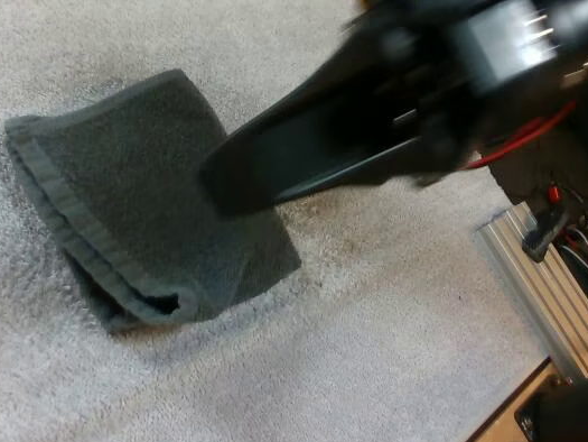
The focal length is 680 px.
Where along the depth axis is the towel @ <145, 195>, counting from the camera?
397 mm
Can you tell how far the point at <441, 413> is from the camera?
472 mm
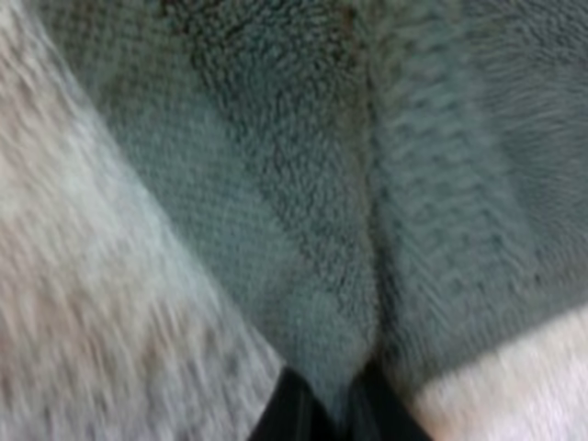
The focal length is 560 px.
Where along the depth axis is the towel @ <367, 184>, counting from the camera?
108 mm
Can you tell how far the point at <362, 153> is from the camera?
108 mm
